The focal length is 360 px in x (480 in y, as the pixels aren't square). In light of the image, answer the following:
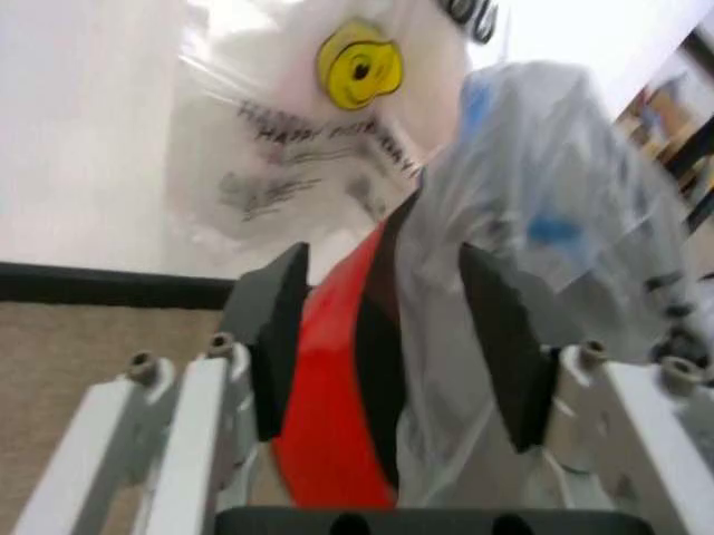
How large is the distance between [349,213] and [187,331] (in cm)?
26.7

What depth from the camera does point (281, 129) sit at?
1.117ft

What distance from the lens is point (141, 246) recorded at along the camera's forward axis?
446 millimetres

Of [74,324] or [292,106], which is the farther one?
[74,324]

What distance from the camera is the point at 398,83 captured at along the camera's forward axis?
1.283ft

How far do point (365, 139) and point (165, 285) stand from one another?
309mm

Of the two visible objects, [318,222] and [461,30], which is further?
[318,222]

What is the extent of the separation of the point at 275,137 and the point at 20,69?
0.21m

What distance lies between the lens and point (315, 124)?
35.8cm

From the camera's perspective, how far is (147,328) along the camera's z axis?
49.4 cm

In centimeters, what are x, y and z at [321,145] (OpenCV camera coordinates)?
(-3.7, -10.1, 38.9)

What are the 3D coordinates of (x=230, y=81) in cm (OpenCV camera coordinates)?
(-10.4, -11.7, 29.9)

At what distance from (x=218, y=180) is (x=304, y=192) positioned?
108 mm

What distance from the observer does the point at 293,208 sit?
0.43 meters

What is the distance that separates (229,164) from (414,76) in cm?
20.1

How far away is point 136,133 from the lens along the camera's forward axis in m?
0.36

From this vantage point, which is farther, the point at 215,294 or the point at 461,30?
the point at 215,294

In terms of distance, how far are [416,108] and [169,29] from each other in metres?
0.24

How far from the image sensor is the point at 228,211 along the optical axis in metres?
0.36

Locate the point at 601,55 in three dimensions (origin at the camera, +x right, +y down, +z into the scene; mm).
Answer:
(339, -223, 497)

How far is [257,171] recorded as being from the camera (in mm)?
356
